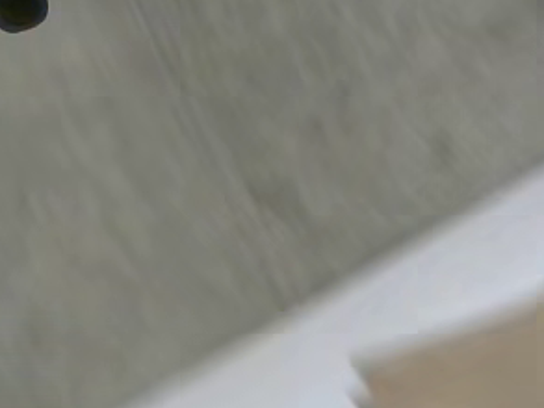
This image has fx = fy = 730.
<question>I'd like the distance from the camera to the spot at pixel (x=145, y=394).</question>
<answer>approximately 63.5 centimetres</answer>
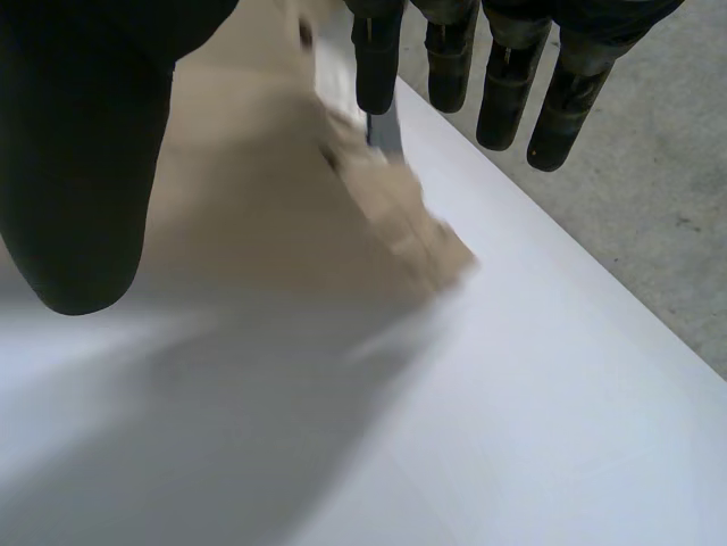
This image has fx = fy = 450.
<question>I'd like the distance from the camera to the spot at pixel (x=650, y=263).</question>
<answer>approximately 59.3 centimetres</answer>
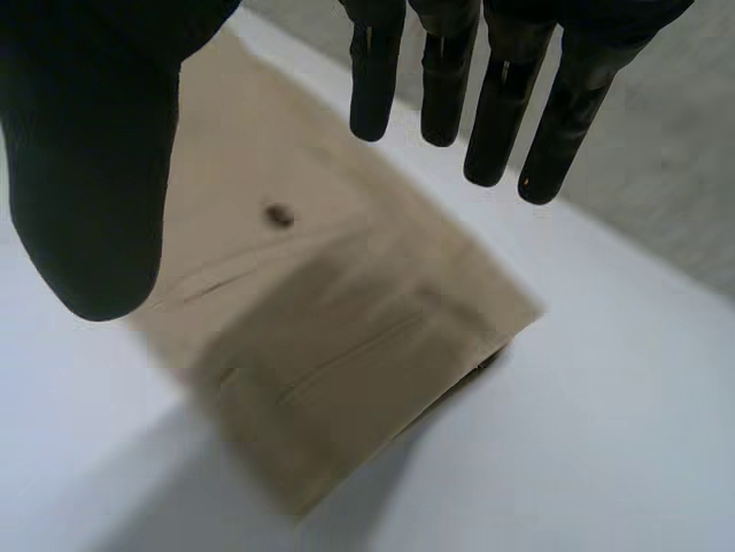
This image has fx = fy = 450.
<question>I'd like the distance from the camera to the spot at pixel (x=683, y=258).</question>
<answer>approximately 62.2 centimetres</answer>
